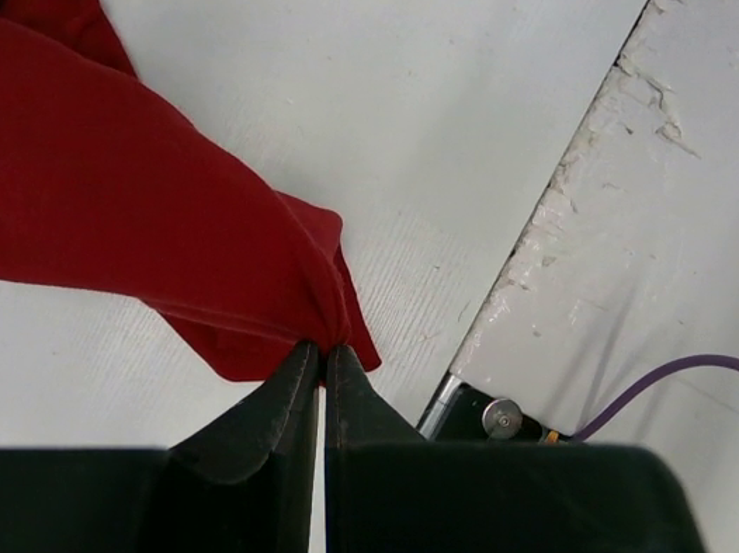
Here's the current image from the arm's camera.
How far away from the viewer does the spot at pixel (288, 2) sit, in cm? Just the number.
35.8

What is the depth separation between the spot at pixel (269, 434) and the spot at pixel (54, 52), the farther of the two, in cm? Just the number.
21.9

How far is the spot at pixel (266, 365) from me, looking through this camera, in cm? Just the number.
36.0

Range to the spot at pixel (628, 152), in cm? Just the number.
39.6

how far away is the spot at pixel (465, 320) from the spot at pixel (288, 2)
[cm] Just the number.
24.3

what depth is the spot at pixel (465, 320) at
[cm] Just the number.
38.6

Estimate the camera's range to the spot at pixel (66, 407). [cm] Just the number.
35.1

